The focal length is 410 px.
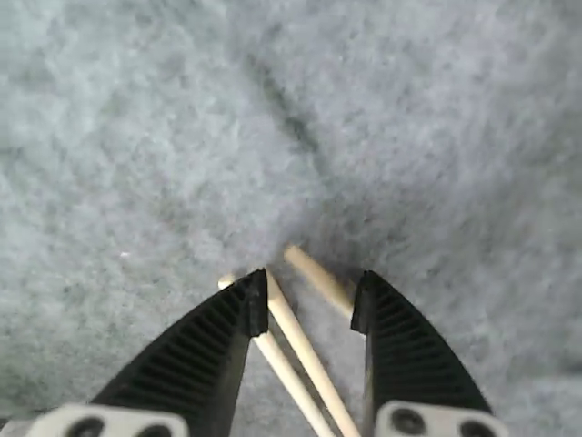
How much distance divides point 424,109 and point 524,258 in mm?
54

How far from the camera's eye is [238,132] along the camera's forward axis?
102mm

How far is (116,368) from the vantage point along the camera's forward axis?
0.507 feet

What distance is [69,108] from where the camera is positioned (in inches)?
4.02

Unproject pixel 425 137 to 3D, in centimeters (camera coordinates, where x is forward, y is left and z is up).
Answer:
(10.0, -3.1, 2.0)

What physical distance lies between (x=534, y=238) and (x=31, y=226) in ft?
0.474

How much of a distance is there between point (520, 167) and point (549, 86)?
0.065 ft

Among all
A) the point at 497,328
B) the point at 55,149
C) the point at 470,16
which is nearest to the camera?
the point at 470,16

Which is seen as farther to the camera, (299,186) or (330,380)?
(330,380)

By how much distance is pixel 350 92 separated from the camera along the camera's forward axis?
0.096 metres

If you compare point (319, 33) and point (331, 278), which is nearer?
point (319, 33)

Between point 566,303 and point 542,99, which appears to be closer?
point 542,99

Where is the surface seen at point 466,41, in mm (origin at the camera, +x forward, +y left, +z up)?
(88, -36, 38)

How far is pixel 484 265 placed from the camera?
4.69 inches

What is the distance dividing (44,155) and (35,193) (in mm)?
13

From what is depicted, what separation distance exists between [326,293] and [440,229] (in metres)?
0.038

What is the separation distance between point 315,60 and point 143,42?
3.9 cm

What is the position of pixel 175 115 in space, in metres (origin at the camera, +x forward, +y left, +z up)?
(0.101, 0.030, 0.025)

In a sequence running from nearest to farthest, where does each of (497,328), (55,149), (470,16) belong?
(470,16) → (55,149) → (497,328)

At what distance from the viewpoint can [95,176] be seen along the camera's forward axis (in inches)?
4.40

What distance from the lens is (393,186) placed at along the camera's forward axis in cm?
10.8

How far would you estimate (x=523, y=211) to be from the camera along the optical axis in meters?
0.109

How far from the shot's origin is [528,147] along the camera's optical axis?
0.100 metres
